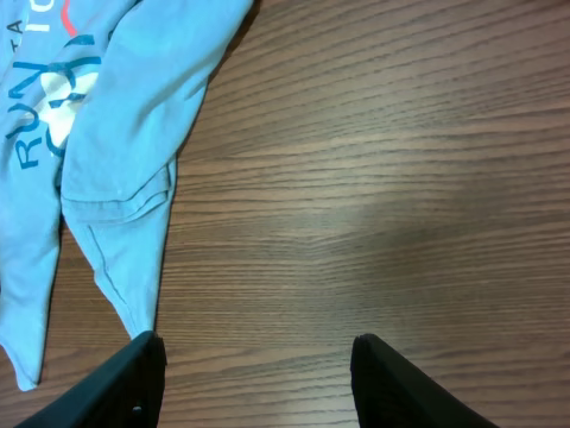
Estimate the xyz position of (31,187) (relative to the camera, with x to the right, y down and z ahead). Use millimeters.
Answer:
(-232, -24, 335)

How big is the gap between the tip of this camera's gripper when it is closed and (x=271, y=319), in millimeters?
232

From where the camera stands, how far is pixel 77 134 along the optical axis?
306 mm

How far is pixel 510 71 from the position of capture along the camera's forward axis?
0.886 feet

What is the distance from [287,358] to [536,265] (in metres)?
0.194

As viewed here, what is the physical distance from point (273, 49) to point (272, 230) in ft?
0.471

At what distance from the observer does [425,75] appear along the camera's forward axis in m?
0.281

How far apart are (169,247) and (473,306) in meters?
0.246

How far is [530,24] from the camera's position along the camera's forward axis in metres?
0.265

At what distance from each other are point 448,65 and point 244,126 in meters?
0.156

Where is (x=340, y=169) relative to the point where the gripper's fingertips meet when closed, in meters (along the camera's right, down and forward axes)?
(0.049, -0.069, 0.205)

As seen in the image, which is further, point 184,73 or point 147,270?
point 147,270

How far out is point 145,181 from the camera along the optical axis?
31.7cm

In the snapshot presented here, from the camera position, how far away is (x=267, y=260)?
31.7 cm

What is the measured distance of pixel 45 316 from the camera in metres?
0.369

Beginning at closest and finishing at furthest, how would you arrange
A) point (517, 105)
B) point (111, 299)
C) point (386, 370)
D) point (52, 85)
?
point (386, 370)
point (517, 105)
point (52, 85)
point (111, 299)

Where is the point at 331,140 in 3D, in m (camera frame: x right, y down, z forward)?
(0.035, -0.056, 0.299)

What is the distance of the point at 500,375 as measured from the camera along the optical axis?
28.5cm

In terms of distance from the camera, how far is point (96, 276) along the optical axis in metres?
0.350

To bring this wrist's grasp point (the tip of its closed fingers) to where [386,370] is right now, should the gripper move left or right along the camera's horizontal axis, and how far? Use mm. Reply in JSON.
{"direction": "right", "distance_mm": 26}

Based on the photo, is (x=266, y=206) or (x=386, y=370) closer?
(x=386, y=370)

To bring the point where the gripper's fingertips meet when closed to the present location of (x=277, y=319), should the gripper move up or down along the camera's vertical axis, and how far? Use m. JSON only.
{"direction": "down", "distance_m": 0.052}

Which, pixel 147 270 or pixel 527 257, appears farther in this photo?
pixel 147 270

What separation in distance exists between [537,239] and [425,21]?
17.0 cm

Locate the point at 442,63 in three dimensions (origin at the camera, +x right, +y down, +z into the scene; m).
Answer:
(0.110, -0.106, 0.279)

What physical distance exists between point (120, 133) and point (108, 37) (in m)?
0.080

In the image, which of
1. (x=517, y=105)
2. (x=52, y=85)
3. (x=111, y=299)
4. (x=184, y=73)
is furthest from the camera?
(x=111, y=299)
